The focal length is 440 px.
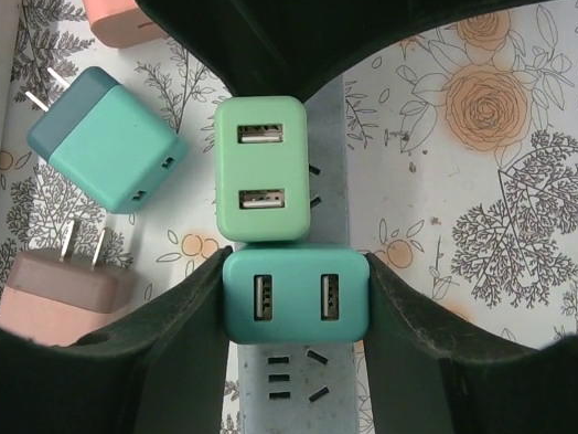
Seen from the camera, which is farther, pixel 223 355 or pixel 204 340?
pixel 223 355

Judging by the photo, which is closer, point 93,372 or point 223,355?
point 93,372

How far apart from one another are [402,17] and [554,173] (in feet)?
0.465

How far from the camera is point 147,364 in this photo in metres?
0.065

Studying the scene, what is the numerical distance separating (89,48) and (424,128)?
0.154 meters

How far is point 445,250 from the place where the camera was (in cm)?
19.3

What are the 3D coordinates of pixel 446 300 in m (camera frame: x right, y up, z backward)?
(0.071, -0.038, -0.193)

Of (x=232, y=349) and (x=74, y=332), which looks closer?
(x=74, y=332)

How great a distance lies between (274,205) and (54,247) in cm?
11.9

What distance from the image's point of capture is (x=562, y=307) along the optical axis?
0.193m

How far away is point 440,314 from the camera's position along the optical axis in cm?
9.1

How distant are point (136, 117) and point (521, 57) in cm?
17.3

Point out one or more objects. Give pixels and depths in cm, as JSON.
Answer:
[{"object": "power strip", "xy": [285, 421], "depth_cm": 16.4}, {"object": "teal plug", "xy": [296, 294], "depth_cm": 12.0}]

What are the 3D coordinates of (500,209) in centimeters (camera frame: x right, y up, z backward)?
(9.6, 0.4, -19.4)

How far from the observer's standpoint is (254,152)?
11.8cm

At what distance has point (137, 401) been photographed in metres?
0.061

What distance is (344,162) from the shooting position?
0.544ft

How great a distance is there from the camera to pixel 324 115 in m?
0.166
